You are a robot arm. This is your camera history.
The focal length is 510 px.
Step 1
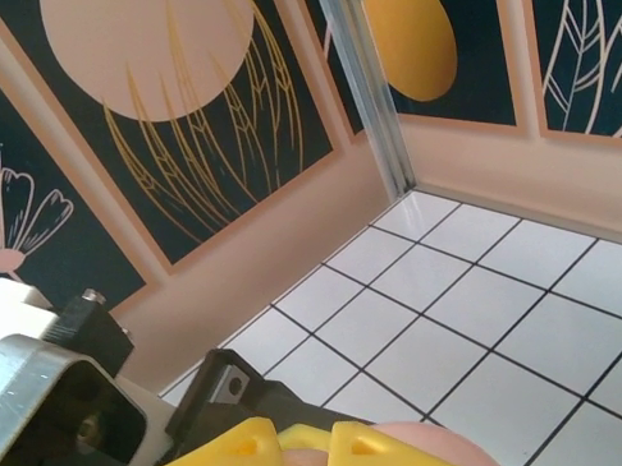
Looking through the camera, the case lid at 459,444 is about 10.3 cm away.
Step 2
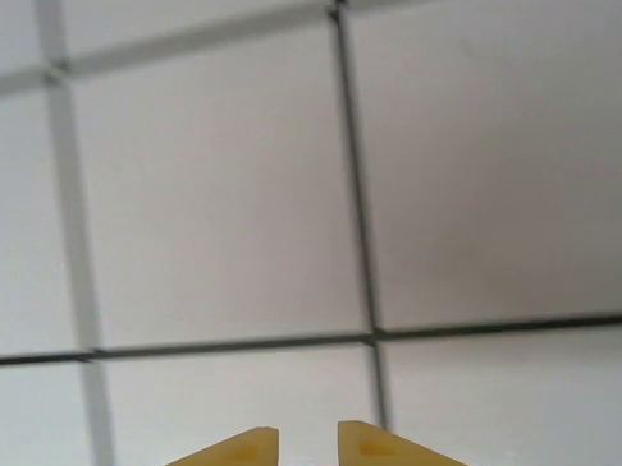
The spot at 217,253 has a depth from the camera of 16.3 cm.
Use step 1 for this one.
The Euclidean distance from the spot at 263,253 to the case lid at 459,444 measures 68.2 cm.
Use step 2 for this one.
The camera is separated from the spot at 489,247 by 14.6 cm.
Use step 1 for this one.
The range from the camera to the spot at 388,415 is 50.7 cm.
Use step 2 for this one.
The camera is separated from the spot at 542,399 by 14.2 cm.
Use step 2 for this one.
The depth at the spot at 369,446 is 7.9 cm.
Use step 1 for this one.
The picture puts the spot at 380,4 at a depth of 70.1 cm.
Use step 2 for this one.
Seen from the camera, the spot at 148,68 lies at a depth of 16.9 cm.
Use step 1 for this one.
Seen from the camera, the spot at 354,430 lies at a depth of 8.3 cm.
